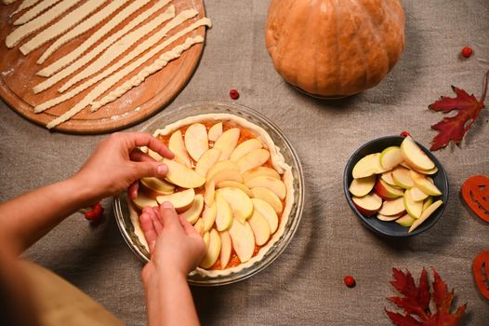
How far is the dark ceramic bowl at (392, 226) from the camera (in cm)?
72.2
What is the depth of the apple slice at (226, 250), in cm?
70.9
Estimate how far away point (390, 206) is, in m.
0.72
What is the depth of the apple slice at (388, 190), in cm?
71.9
